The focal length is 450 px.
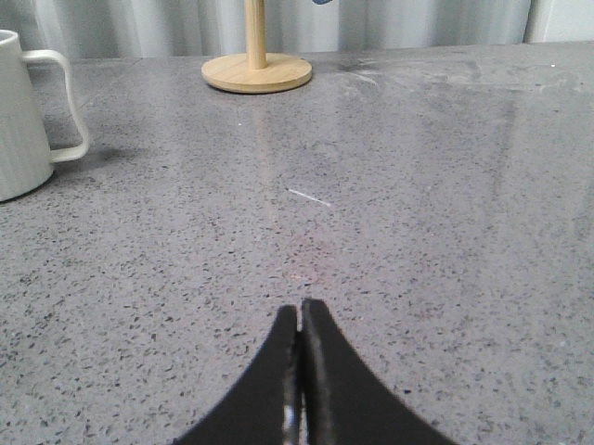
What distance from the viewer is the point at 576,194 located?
0.28 metres

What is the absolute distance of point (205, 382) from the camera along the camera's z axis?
0.17 meters

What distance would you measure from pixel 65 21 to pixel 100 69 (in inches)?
4.05

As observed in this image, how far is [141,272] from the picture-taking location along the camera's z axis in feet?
0.75

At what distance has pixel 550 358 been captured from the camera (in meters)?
0.18

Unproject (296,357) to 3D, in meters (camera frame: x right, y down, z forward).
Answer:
(-0.001, 0.028, 0.087)

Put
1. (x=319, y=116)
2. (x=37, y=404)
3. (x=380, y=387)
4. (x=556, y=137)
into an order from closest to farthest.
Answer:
(x=380, y=387)
(x=37, y=404)
(x=556, y=137)
(x=319, y=116)

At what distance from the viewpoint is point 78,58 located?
0.64 m

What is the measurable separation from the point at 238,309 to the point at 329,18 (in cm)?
51.5

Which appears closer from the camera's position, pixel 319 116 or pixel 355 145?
pixel 355 145

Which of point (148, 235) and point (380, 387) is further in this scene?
point (148, 235)

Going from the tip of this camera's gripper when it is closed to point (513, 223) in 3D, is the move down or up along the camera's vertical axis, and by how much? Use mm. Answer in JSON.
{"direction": "up", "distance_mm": 26}

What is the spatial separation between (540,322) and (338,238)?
4.02 inches

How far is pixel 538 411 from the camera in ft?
0.51

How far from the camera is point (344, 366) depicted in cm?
8.3

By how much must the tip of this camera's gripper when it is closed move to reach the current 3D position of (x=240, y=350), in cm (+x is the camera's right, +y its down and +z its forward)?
(-2.5, 2.3, 6.5)

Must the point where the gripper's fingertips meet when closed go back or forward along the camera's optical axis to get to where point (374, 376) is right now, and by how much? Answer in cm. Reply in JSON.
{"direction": "back", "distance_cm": 3.7}

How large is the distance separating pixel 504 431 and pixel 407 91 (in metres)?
0.38

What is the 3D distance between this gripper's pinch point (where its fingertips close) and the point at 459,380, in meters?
0.08

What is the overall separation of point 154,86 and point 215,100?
0.309 ft

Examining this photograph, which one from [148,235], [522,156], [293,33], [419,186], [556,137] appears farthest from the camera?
[293,33]

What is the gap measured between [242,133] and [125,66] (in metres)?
0.30

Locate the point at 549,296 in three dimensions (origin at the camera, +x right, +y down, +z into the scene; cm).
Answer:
(11.2, 3.7, 20.6)

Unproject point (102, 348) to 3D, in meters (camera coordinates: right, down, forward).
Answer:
(-0.081, 0.055, 0.186)

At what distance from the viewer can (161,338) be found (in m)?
0.19

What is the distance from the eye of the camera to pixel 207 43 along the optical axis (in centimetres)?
64.7
